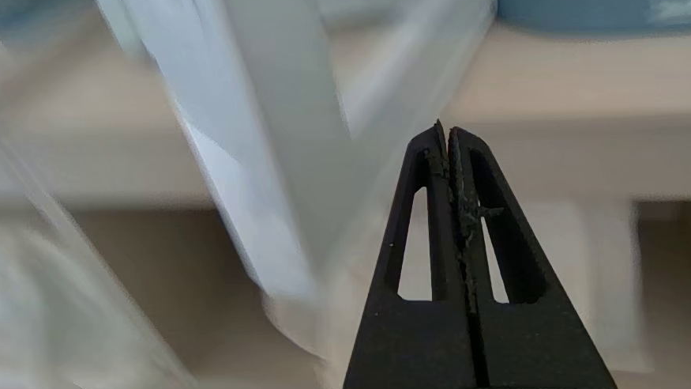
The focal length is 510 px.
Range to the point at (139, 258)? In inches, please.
28.7 inches.
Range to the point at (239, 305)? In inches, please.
36.3 inches.
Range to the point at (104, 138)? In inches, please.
19.4 inches.
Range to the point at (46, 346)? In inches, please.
34.9 inches.
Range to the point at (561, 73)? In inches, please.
16.4 inches.
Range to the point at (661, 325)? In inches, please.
29.1 inches.
